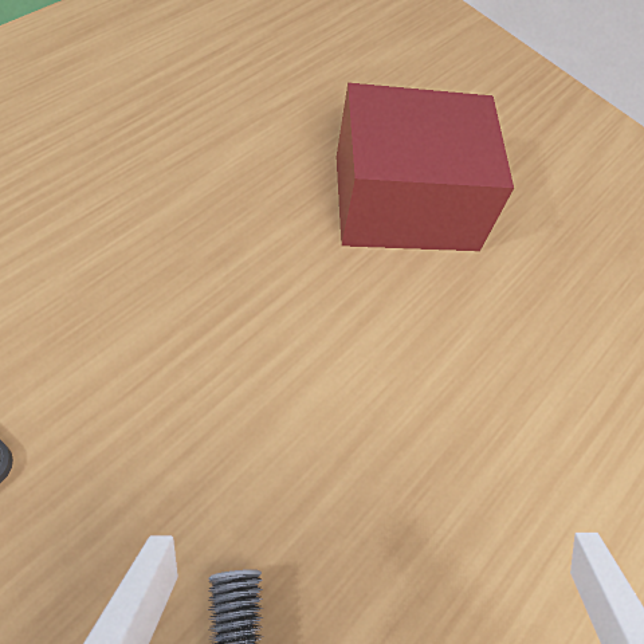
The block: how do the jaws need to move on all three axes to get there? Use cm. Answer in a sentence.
Go 2.2 cm right, 8.4 cm up and 17.0 cm forward.
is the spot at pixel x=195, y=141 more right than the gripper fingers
nope
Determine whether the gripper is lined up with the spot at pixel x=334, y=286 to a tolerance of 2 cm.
nope
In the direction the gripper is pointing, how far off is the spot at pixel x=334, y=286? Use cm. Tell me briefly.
About 17.6 cm.
